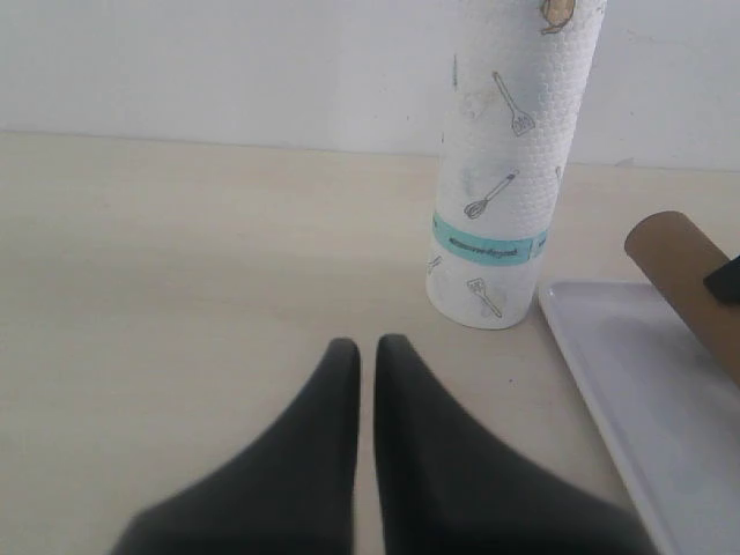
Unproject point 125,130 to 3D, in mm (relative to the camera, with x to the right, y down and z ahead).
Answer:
(-284, -143, 672)

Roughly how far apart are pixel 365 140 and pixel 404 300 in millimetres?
293

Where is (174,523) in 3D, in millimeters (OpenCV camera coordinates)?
(-18, 25, 54)

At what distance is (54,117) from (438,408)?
708mm

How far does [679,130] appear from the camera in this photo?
0.681 metres

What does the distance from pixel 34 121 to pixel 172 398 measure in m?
0.479

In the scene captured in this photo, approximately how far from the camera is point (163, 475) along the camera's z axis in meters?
0.304

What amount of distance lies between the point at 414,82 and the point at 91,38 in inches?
13.77

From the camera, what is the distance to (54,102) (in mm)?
652

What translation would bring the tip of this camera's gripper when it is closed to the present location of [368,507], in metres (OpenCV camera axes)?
(-0.001, 0.101, 0.178)

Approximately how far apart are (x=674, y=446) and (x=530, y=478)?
0.329 meters

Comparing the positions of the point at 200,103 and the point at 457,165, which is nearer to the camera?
the point at 457,165

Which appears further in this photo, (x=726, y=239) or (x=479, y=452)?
(x=726, y=239)

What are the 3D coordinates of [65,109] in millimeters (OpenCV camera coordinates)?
(-345, -163, 657)

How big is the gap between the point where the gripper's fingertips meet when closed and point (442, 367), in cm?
27.5

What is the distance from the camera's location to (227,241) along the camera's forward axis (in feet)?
1.651

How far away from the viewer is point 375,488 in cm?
30.7

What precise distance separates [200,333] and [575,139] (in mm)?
503

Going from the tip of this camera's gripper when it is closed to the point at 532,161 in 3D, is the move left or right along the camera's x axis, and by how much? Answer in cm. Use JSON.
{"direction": "right", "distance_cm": 9.8}

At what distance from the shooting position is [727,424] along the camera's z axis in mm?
356

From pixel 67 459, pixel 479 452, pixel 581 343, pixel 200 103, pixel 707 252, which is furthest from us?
pixel 200 103

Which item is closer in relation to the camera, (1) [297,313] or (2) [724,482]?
(2) [724,482]

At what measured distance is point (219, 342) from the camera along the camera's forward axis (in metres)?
0.392

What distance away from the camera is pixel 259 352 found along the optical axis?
1.269 feet

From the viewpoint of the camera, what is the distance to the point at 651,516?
0.299 m

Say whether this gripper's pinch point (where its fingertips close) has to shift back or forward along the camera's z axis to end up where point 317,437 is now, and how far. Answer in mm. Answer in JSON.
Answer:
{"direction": "back", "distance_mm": 43}

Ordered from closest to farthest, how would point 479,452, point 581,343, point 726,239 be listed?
point 479,452, point 581,343, point 726,239
